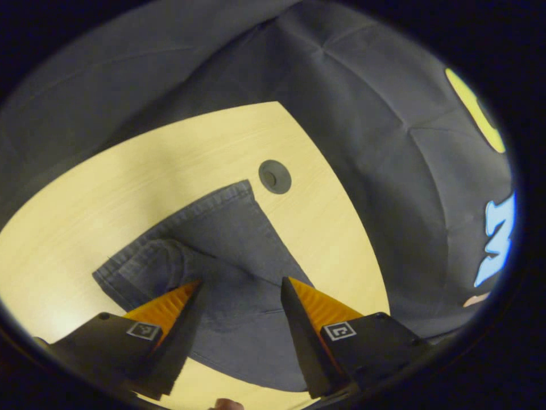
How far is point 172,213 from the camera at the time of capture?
0.657 feet

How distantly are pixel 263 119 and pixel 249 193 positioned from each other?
0.202 meters

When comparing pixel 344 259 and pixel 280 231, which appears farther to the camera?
pixel 344 259

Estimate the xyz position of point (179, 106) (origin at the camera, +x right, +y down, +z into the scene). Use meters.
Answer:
(-0.425, -0.557, 0.678)

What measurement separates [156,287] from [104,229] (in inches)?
4.03

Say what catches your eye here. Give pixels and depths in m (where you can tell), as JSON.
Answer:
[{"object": "cuffs", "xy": [184, 216], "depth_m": 0.206}, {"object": "round dark grommet", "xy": [274, 176], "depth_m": 0.311}, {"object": "bench", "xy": [62, 210]}]

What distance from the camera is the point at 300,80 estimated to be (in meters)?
0.461

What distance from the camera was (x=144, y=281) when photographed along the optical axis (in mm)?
151

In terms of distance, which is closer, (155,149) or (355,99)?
(155,149)

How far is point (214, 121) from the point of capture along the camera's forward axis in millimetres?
276

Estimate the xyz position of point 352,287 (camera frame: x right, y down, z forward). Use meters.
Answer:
(0.199, 0.215, 0.365)

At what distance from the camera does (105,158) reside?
15.9cm

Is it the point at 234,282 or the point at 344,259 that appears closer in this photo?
the point at 234,282

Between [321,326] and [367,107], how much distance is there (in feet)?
1.798

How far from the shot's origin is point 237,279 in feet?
0.712

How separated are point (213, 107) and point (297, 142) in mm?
655

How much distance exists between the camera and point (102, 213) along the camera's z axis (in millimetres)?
146

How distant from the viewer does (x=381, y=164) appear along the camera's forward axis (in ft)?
1.475
